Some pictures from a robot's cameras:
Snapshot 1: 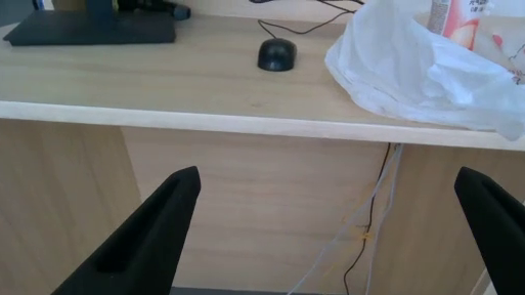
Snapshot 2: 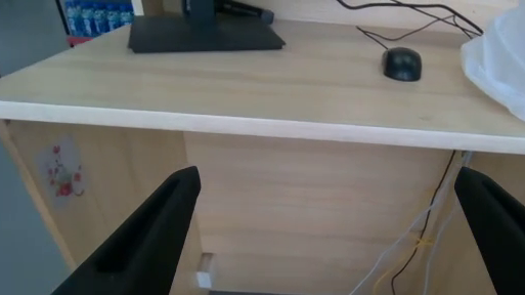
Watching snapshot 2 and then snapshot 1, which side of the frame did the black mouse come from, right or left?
Right
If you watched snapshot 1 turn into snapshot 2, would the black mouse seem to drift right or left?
Right
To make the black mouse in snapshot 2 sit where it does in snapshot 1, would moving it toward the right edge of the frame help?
No
